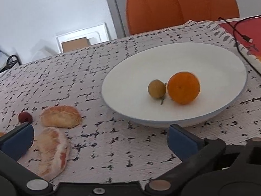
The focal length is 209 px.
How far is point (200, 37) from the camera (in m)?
0.439
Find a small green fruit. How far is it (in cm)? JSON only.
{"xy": [157, 88], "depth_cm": 28.2}
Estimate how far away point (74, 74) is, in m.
0.458
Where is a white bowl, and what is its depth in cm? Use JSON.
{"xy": [191, 61], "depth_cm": 32.6}
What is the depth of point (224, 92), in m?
0.236
